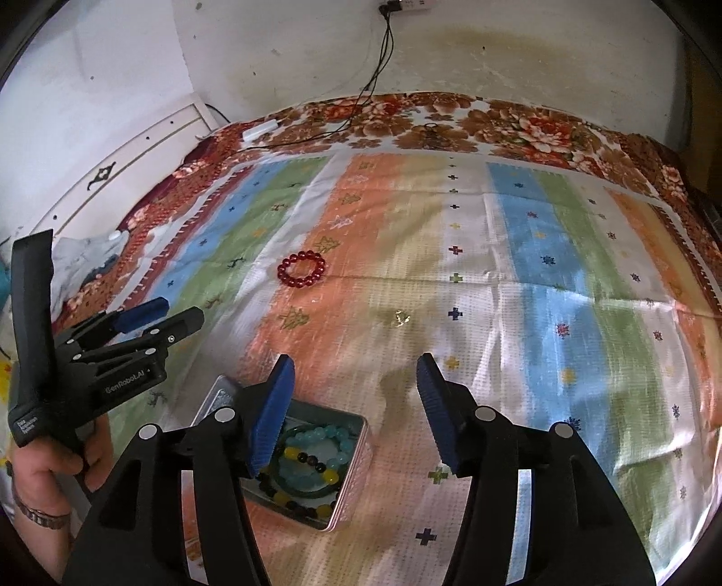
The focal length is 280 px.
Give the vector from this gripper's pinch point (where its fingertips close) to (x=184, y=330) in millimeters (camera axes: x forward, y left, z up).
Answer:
(35, 123, 12)

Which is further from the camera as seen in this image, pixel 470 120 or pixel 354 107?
pixel 354 107

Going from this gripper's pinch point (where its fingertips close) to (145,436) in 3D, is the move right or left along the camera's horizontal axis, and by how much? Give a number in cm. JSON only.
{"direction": "left", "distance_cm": 6.6}

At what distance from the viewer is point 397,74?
28.76 inches

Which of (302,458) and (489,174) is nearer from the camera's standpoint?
(302,458)

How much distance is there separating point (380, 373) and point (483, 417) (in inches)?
8.16

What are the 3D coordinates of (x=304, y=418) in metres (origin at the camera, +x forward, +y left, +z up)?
(0.229, 0.049, -0.110)

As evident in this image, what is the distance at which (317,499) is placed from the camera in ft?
0.635

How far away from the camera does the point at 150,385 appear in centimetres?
11.6

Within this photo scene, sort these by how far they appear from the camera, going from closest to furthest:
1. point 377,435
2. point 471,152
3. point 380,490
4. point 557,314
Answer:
1. point 380,490
2. point 377,435
3. point 557,314
4. point 471,152

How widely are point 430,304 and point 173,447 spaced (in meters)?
0.293

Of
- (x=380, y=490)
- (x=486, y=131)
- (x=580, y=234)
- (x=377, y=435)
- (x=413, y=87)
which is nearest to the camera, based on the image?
(x=380, y=490)

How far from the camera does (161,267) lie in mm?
460

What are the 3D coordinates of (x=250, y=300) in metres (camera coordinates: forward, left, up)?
(0.365, 0.152, -0.007)

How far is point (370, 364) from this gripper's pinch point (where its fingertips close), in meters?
0.159

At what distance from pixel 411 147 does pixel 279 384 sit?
2.286ft

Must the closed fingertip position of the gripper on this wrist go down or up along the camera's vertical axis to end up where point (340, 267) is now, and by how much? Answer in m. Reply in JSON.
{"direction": "up", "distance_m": 0.076}

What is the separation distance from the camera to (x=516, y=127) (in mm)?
624

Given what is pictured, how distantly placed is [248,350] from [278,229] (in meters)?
0.242

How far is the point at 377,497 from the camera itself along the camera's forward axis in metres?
0.189

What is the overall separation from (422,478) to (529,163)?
699 mm

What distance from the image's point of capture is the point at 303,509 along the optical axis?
18.7 centimetres

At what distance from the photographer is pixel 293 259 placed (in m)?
0.407

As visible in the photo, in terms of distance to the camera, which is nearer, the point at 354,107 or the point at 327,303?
the point at 327,303

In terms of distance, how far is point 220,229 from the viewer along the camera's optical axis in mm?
507

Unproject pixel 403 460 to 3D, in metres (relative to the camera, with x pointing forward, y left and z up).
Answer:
(0.209, -0.038, -0.144)

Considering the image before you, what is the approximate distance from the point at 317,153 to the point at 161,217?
1.562 feet
